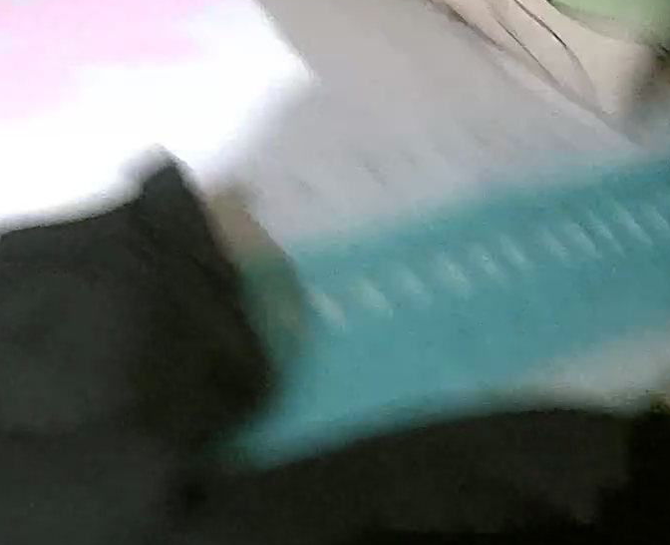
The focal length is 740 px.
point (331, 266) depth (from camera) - 0.31 meters
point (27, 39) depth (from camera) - 0.49 meters
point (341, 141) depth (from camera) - 0.37 meters
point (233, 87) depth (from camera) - 0.41 meters
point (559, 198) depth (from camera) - 0.35 meters
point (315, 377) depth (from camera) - 0.28 meters
